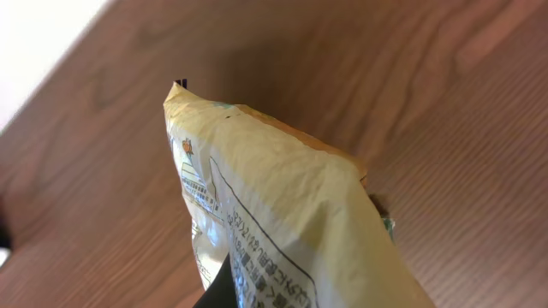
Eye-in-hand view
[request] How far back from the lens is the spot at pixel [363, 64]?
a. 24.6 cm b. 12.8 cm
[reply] a
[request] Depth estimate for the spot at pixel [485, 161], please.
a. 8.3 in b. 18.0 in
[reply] a
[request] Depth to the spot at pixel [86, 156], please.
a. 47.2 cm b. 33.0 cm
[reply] b
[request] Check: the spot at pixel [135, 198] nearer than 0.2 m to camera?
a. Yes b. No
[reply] b
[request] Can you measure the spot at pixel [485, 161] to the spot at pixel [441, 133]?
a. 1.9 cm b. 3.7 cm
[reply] b
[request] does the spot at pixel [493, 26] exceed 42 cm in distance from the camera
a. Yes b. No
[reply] b
